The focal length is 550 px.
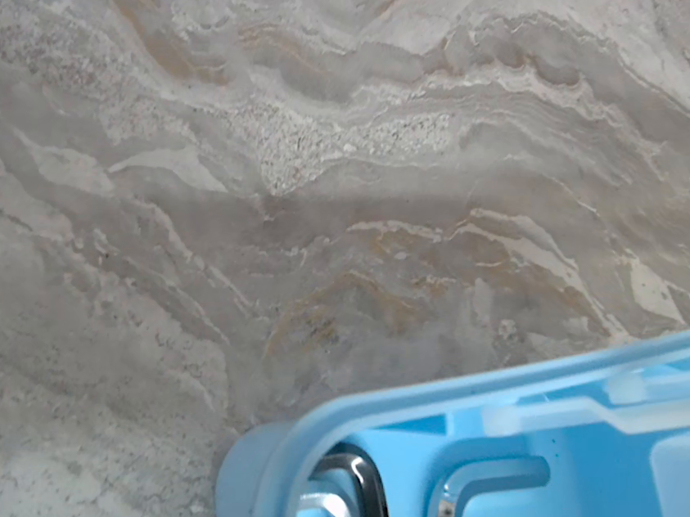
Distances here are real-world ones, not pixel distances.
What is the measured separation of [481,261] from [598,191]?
7.9 centimetres

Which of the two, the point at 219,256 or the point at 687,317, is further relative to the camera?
the point at 687,317

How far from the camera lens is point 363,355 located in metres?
0.198

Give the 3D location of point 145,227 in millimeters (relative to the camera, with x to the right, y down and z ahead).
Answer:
(-66, -9, 172)

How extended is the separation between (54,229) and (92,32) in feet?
0.215

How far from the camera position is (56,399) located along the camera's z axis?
0.150 m

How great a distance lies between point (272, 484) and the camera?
0.338 feet

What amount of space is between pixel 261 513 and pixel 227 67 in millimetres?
149

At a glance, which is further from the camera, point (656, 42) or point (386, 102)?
point (656, 42)

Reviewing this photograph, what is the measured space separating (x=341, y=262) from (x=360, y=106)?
0.061 m

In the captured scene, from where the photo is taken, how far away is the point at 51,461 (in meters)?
0.146

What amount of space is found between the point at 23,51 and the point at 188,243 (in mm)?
77

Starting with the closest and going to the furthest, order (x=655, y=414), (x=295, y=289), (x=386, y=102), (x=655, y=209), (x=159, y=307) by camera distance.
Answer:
(x=655, y=414), (x=159, y=307), (x=295, y=289), (x=386, y=102), (x=655, y=209)

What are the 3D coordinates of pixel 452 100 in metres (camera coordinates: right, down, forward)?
(0.043, -0.062, 0.243)

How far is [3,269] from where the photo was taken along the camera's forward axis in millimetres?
151

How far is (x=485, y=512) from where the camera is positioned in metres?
0.204

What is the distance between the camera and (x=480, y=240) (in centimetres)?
23.3

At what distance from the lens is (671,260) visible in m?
0.284

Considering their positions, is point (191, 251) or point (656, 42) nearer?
point (191, 251)

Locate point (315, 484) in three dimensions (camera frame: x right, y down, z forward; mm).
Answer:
(-11, 67, 173)

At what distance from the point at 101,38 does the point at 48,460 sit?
0.417 feet

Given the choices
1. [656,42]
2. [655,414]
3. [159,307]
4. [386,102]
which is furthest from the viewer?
[656,42]

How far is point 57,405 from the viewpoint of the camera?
0.150 m
